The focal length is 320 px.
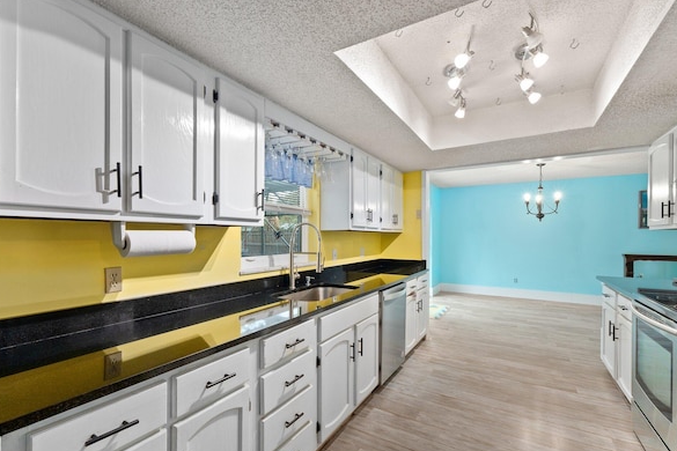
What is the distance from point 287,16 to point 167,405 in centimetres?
157

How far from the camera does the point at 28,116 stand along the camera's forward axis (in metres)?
1.01

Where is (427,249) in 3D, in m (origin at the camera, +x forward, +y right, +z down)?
(4.22, 1.19, 0.32)

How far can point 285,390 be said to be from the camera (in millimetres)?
1556

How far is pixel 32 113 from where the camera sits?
1.02 meters

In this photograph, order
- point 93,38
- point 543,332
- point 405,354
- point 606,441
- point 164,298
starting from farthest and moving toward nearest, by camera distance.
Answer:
point 543,332 → point 405,354 → point 606,441 → point 164,298 → point 93,38

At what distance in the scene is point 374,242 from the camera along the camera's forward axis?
13.9ft

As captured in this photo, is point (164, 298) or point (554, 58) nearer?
point (164, 298)

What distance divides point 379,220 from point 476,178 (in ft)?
11.3

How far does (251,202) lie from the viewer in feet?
6.14

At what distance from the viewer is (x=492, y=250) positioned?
6708 mm

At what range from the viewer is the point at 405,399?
2.50 meters

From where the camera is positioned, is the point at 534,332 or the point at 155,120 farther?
the point at 534,332

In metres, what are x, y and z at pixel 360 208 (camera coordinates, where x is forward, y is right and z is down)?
(3.18, 0.22, -0.16)

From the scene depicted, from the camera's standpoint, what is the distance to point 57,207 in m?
1.08

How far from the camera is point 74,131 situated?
44.3 inches

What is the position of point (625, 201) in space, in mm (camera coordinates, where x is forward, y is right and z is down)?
(5745, 5137, -414)

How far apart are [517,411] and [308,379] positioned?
172 centimetres

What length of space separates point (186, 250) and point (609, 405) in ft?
10.6

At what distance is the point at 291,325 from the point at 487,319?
167 inches

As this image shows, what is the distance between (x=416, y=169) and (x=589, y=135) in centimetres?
182

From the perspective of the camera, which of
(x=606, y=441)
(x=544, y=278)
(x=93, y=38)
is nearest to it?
(x=93, y=38)
